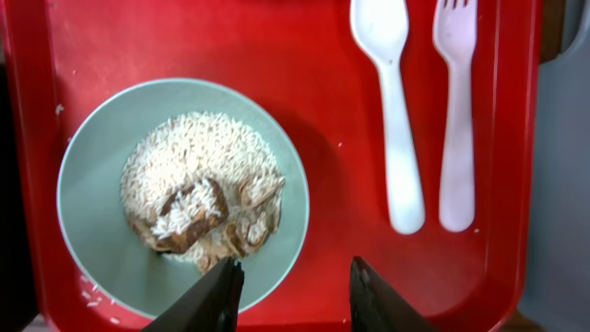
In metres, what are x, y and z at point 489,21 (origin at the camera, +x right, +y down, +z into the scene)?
(0.120, -0.090, 0.183)

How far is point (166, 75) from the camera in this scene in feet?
0.60

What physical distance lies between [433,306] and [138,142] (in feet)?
0.72

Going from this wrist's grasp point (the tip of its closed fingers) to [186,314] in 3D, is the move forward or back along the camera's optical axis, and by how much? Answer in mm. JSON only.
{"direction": "back", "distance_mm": 35}

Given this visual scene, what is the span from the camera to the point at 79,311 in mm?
193

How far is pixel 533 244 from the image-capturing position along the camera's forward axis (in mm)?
191

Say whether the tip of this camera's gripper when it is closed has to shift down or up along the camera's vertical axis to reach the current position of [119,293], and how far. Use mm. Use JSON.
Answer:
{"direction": "down", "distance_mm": 33}

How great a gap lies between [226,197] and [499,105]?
0.18 metres

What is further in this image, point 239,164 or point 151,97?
point 239,164

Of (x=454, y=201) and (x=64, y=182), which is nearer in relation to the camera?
(x=64, y=182)

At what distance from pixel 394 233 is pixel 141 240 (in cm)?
15.9

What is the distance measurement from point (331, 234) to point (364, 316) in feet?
0.39

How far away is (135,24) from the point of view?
0.593ft

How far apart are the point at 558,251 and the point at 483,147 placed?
0.244 feet

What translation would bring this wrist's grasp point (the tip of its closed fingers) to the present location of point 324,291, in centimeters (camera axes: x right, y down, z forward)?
(2.1, 5.0, 10.4)

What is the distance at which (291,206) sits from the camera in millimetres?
171

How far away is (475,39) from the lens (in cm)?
18.0

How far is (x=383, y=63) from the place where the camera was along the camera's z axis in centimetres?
17.6

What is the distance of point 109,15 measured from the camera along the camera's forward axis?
0.590ft

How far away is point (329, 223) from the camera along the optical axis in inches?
7.68

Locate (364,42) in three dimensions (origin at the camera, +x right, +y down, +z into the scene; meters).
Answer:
(0.040, -0.073, 0.174)

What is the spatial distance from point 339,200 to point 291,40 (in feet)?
0.34

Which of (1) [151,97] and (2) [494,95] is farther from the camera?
(2) [494,95]

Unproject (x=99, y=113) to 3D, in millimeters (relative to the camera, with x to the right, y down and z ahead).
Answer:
(-96, -26, 144)

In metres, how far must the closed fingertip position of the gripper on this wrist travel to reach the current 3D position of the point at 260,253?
0.09
